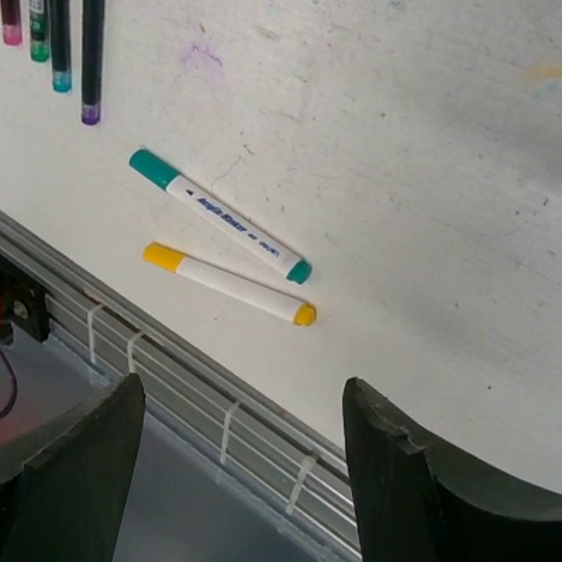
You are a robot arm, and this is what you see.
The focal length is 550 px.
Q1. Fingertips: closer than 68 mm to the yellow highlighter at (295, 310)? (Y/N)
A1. N.

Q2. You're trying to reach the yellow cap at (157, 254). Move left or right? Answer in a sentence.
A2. Relative to the end effector, the yellow cap at (157, 254) falls on the left.

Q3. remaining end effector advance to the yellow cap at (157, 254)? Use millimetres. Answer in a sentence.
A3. Projected onto the approach axis, the distance from the fingertips to the yellow cap at (157, 254) comes to 170 mm.

